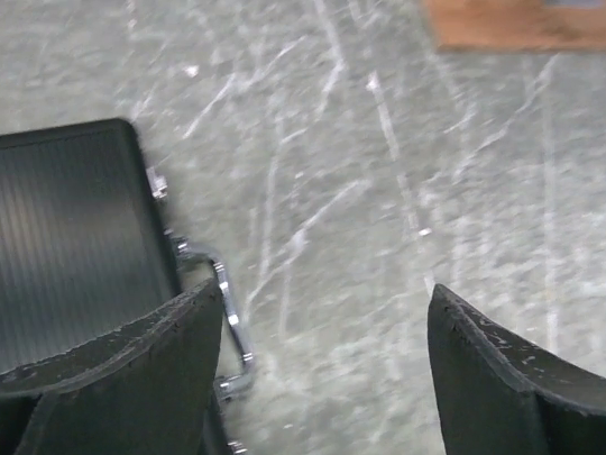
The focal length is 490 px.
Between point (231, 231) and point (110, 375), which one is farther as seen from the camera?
point (231, 231)

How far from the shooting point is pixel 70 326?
0.297 meters

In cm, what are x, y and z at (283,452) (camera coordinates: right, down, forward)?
(-1.4, 16.6, 35.6)

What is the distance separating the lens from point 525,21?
0.570 m

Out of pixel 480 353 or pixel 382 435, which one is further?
pixel 382 435

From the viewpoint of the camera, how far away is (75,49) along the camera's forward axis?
1.414 ft

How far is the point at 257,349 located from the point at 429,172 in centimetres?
23.8

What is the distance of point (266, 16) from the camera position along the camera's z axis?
0.491 metres

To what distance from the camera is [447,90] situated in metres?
0.514

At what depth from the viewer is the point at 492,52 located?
55.1cm

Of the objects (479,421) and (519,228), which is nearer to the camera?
(479,421)

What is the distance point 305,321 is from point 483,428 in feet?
1.028

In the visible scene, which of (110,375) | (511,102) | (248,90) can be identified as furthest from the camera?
(511,102)

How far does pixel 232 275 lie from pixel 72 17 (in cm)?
26.9

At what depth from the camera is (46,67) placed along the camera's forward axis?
16.50 inches

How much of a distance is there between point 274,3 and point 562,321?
42.8 cm

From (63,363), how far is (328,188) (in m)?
0.364

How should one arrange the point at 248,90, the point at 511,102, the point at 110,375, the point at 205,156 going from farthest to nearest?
the point at 511,102
the point at 248,90
the point at 205,156
the point at 110,375

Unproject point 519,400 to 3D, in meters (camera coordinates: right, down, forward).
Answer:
(0.031, 0.025, 0.067)

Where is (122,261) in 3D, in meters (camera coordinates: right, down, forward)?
(-0.113, 0.021, 0.317)

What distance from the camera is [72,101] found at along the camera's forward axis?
1.359 ft

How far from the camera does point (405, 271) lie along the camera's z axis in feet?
1.407

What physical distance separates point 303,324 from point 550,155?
1.119 ft
